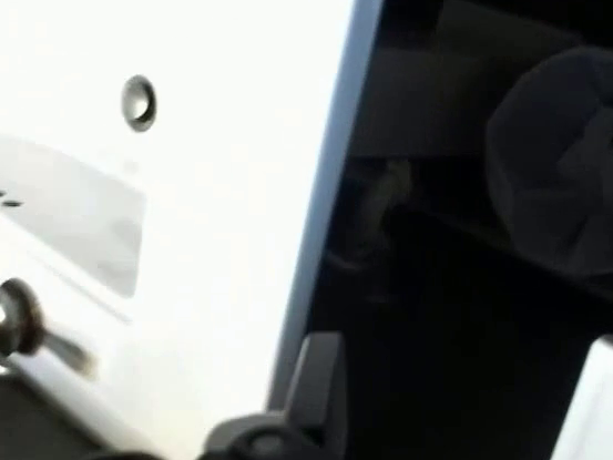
the depth at point (232,405) (centimeters)?
54.6
Which is the more distant of point (54,115) and point (281,329)?
point (54,115)
How far into the scene is point (150,94), counting from the camera (centimeters)?
56.6
I'd like to know the distance between point (309,39) and point (150,94). Report lengths in centimeters.
15.9
Point (3,183) is it farther from camera than point (309,39)?
Yes.
Next, the distance between point (281,329) and point (3,183). Report lengths in centimeters.
33.8
